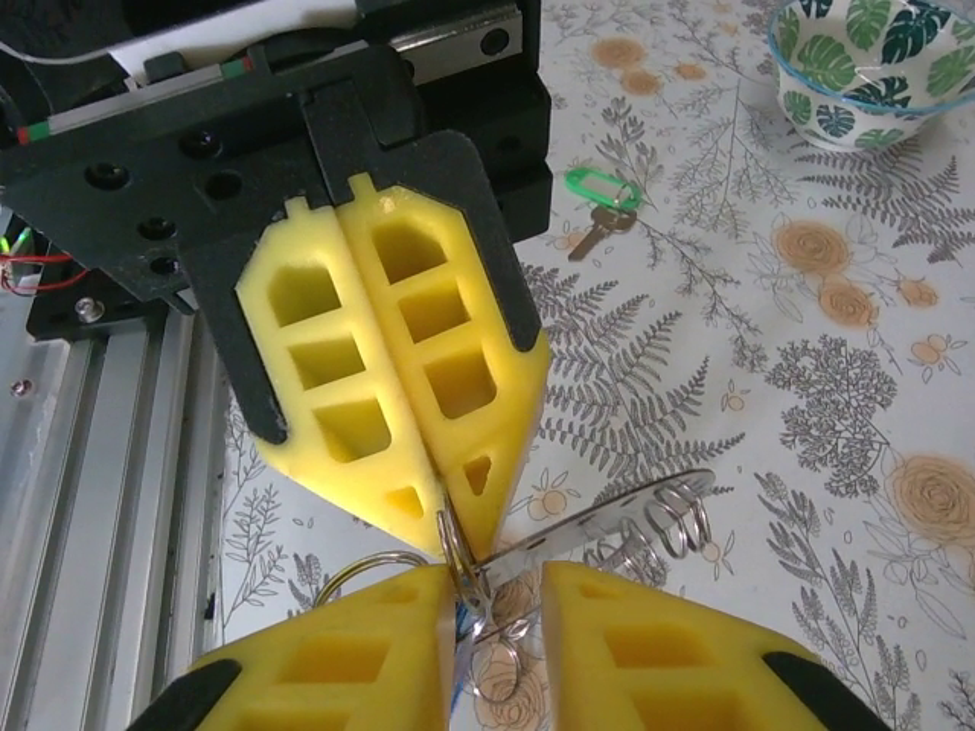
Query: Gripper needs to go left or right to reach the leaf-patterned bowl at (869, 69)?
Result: Right
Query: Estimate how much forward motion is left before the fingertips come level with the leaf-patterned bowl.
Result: 36.1 centimetres
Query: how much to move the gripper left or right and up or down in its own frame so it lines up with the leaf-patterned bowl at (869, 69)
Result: 24.9 centimetres to the right / 8.4 centimetres up
